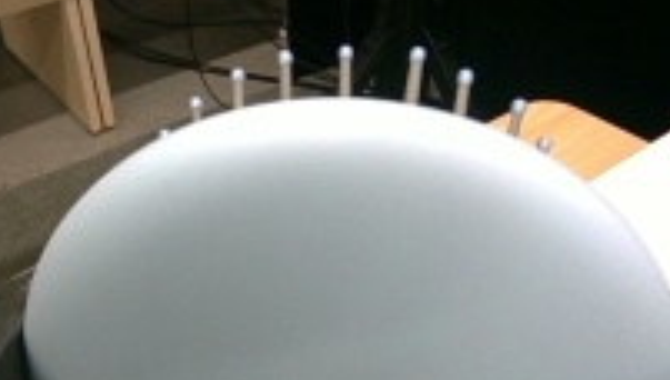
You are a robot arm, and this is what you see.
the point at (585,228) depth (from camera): 7.4 centimeters
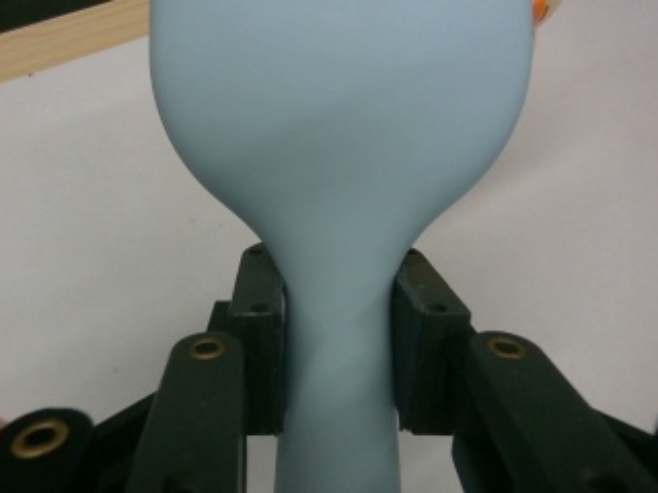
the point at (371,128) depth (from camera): 7.5 centimeters
